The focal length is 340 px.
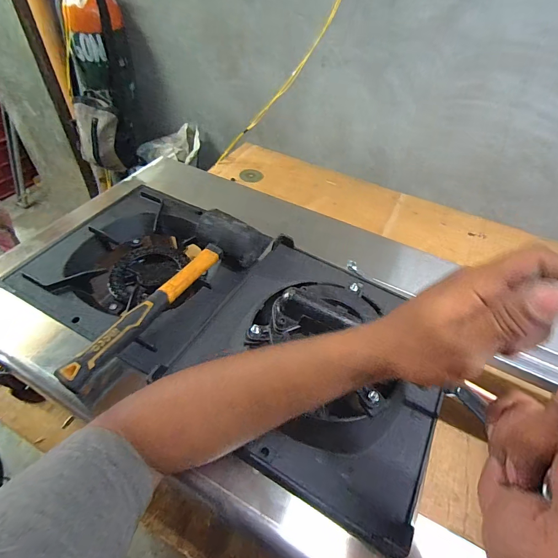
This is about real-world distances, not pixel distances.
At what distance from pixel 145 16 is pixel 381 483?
5.109 feet

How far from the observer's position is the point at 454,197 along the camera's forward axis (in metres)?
1.171

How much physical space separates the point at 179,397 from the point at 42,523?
0.110 m

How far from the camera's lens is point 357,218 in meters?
1.101

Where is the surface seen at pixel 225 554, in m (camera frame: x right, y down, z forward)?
(-0.084, 0.432, 0.528)

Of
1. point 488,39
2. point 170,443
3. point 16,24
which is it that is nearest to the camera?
point 170,443

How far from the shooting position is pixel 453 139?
104.4 cm

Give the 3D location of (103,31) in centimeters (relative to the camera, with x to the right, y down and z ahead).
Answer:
(-62.0, -87.6, 119.2)

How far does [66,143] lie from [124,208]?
1361 millimetres

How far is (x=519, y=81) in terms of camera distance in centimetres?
87.6

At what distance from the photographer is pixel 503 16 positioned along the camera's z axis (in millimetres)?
823

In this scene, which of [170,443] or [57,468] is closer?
[57,468]

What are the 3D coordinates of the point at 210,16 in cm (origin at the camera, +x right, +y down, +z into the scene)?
(-23.9, -92.1, 117.9)

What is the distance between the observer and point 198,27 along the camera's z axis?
120.6 cm

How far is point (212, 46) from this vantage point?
48.13 inches

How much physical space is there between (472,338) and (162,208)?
54.7 centimetres

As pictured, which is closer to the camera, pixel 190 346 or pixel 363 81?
pixel 190 346

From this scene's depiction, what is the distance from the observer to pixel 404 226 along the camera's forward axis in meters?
1.109

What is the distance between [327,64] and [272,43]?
7.78 inches

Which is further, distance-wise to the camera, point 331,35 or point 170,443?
point 331,35

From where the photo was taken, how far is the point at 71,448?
262 mm

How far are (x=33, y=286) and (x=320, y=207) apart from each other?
0.807 metres

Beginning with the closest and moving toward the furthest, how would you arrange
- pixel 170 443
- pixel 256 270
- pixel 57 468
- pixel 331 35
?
pixel 57 468, pixel 170 443, pixel 256 270, pixel 331 35
